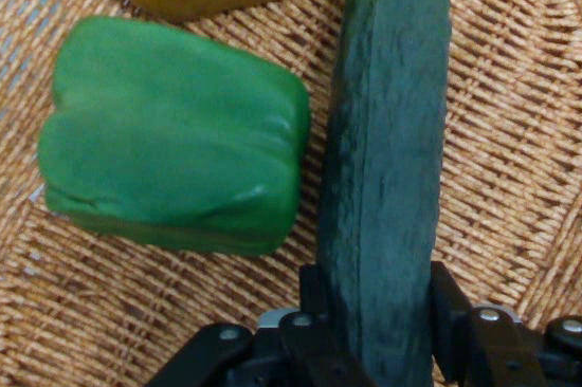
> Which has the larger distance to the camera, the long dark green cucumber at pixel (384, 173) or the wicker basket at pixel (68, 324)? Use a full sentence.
Seen from the camera, of the long dark green cucumber at pixel (384, 173) and the wicker basket at pixel (68, 324) the further one is the wicker basket.
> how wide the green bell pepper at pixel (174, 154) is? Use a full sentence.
The green bell pepper at pixel (174, 154) has a width of 0.076m.
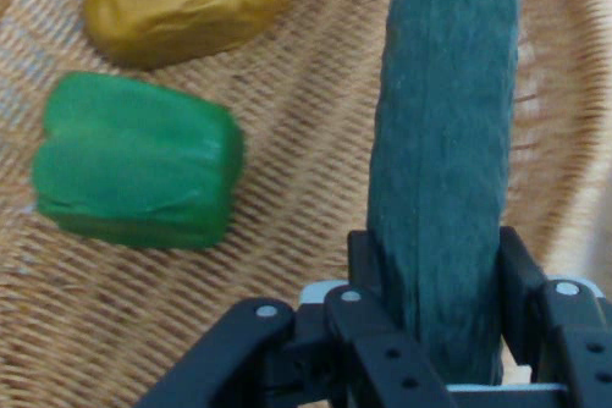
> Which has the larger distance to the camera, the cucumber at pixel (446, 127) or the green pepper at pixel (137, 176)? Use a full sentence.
Seen from the camera, of the cucumber at pixel (446, 127) and the green pepper at pixel (137, 176) the further one is the green pepper.
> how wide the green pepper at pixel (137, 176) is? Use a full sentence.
The green pepper at pixel (137, 176) has a width of 0.080m.
